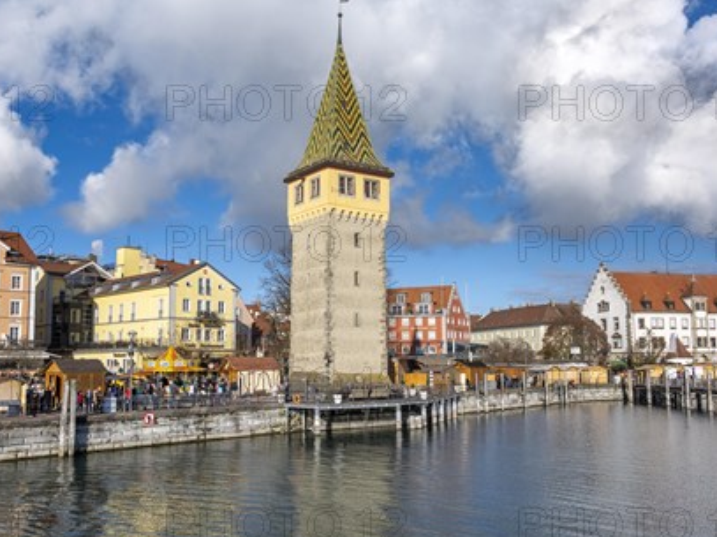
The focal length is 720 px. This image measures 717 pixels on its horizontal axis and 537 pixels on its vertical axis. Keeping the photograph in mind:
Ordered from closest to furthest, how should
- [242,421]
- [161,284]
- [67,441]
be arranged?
[67,441] < [242,421] < [161,284]

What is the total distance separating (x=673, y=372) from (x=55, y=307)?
61.7m

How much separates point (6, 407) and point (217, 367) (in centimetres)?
1736

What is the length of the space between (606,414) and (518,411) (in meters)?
7.55

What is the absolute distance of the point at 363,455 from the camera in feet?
116

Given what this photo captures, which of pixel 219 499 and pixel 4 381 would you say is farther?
pixel 4 381

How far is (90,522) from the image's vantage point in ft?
68.1

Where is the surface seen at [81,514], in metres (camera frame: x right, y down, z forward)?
(-8.46, 7.55, 21.56)

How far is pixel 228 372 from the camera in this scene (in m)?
47.8

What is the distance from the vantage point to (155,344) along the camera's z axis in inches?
2470

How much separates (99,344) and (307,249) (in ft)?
82.6

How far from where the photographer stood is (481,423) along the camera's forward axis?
52.5m

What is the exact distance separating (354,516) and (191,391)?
23641mm

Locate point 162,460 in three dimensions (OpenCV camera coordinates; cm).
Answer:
(-883, 867, 3199)

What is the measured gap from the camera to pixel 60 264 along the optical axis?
73.6m

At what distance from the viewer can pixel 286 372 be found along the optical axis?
197 ft

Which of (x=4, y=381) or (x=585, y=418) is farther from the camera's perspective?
(x=585, y=418)

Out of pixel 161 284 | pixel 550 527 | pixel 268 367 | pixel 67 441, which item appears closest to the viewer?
pixel 550 527

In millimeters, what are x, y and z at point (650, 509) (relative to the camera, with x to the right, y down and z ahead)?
(9303, 7694, 22952)

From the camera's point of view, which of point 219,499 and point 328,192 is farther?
point 328,192

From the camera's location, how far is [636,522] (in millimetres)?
21301

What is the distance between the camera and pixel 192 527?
20.4 metres

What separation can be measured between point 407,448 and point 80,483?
58.6ft
